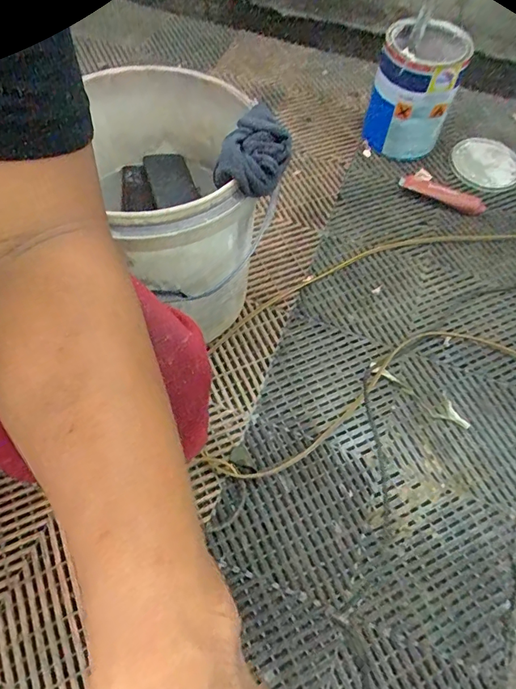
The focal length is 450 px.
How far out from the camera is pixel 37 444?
0.216 meters

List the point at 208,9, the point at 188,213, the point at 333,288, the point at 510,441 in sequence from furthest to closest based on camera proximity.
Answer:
the point at 208,9 > the point at 333,288 > the point at 510,441 > the point at 188,213

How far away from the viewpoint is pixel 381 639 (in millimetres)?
557

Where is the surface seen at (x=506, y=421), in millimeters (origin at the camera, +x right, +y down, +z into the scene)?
(386, 119, 700)

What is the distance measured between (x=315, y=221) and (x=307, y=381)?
0.334 metres

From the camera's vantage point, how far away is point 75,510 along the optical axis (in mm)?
198

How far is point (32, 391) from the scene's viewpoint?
0.219 metres

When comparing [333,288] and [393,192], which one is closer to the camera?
[333,288]

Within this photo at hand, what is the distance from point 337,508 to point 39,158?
55.5cm

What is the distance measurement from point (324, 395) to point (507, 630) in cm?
37.7

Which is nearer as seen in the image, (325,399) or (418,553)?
(418,553)

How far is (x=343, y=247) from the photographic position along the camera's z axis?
2.783 ft

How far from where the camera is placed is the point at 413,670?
543mm

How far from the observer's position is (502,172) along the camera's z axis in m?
0.941

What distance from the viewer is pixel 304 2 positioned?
114.8cm

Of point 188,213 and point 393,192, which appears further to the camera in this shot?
point 393,192

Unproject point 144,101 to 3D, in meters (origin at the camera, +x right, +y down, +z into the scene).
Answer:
(-0.162, -0.348, 0.648)

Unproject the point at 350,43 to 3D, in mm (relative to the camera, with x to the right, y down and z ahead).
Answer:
(227, -741, 1113)

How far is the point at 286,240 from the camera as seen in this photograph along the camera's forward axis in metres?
0.854

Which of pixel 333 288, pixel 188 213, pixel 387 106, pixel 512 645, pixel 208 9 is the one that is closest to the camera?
pixel 188 213

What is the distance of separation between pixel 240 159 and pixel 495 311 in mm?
558

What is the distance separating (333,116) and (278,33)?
0.323 meters

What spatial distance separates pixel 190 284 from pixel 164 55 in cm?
96.9
